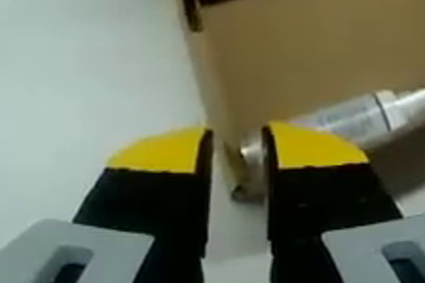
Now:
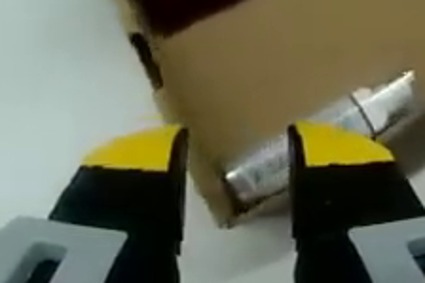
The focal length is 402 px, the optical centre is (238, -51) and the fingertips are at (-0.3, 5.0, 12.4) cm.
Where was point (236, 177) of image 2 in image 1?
[247, 155]
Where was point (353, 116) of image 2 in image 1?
[374, 116]
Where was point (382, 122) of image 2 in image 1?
[399, 126]
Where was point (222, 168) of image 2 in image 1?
[241, 143]
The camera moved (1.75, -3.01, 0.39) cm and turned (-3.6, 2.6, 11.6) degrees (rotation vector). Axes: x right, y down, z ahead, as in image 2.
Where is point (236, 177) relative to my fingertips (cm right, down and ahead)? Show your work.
Same point in image 1: (247, 155)
Lens distortion: too large to triangulate
Estimated depth ≈ 17.8 cm
Right of the camera ≈ -0.1 cm
Down from the camera ≈ 11.4 cm
From the fingertips = (right, down, depth) − fingertips = (-0.1, 11.4, 17.8) − (-0.3, 5.0, 12.4) = (0.2, 6.4, 5.4) cm
Between the fingers? no
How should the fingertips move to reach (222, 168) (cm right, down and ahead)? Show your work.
Same point in image 1: (241, 143)
Lens distortion: too large to triangulate
Estimated depth ≈ 18.6 cm
Right of the camera ≈ -0.8 cm
Down from the camera ≈ 11.3 cm
From the fingertips = (right, down, depth) − fingertips = (-0.8, 11.3, 18.6) − (-0.3, 5.0, 12.4) = (-0.5, 6.3, 6.2) cm
Between the fingers? no
